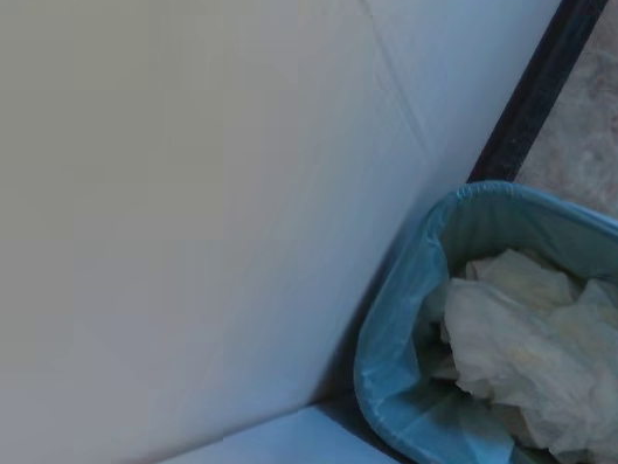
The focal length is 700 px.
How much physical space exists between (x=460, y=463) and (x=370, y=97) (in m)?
0.357

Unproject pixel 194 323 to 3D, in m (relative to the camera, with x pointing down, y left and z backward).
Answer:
(0.051, 0.064, -0.394)

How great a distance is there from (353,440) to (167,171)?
1.253ft

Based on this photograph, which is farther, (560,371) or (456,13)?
(560,371)

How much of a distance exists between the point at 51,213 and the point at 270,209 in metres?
0.166

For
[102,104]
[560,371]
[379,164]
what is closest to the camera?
[102,104]

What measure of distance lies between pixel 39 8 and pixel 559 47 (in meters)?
0.761

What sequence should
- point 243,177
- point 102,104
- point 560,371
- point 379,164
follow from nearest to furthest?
point 102,104, point 243,177, point 379,164, point 560,371

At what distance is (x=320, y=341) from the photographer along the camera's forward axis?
1.968 feet

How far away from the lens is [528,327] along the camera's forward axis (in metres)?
0.769

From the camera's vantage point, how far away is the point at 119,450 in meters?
0.388

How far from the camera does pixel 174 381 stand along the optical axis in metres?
0.404

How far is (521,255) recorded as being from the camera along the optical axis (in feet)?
2.628

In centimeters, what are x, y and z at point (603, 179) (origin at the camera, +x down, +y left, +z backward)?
(-7.4, -41.3, -99.0)

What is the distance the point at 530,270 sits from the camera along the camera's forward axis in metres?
0.795

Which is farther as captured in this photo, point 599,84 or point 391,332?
point 599,84

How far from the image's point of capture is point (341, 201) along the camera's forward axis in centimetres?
50.5

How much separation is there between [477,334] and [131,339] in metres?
0.511

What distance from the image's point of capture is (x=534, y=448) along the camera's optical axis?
789 millimetres

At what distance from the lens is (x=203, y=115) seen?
31.8 cm

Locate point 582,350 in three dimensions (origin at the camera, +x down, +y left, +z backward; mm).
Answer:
(126, -292, -755)

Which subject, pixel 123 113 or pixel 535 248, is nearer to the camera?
pixel 123 113

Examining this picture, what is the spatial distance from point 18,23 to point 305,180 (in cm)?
24.1
